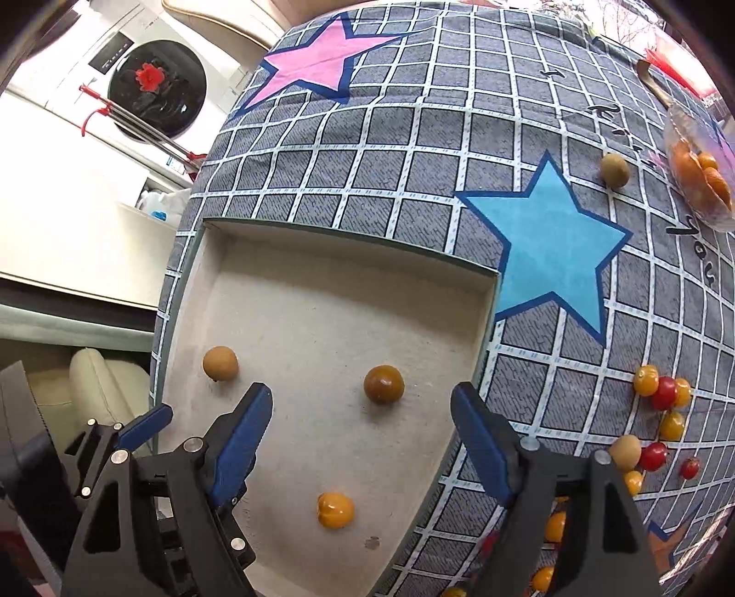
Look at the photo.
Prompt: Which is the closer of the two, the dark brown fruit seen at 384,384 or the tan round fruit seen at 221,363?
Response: the dark brown fruit

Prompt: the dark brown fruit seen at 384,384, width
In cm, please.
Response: about 2 cm

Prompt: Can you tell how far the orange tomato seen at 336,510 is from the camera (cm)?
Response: about 14 cm

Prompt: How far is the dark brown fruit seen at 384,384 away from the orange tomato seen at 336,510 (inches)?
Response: about 3 in

